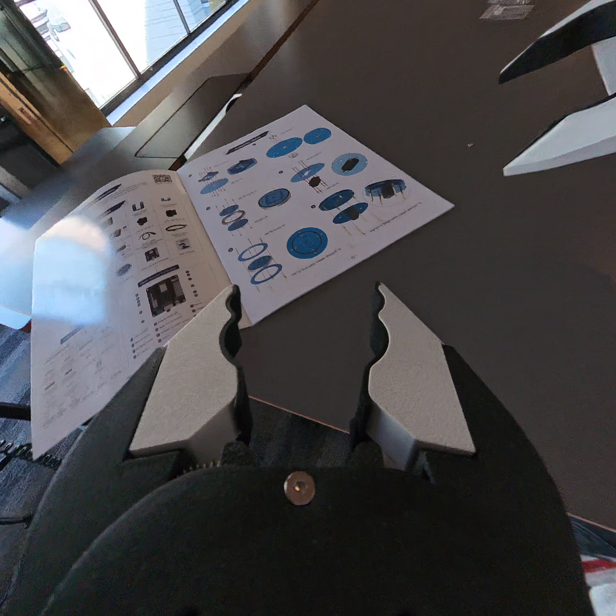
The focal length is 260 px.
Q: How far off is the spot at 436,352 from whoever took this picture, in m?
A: ~0.087 m
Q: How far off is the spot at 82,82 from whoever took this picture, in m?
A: ~2.715 m
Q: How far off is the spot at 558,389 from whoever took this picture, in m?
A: ~0.152 m
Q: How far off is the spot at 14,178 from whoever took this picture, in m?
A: ~1.462 m
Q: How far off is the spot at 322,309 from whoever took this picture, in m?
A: ~0.209 m
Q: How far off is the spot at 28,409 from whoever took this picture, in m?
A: ~1.218 m
